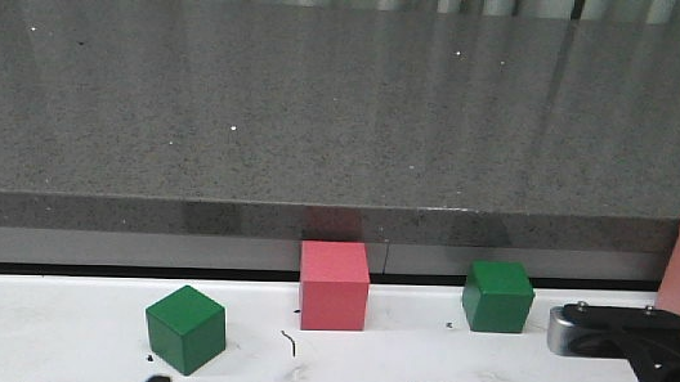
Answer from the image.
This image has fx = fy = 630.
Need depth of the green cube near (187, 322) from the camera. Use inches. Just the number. 20.4
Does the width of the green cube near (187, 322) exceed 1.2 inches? yes
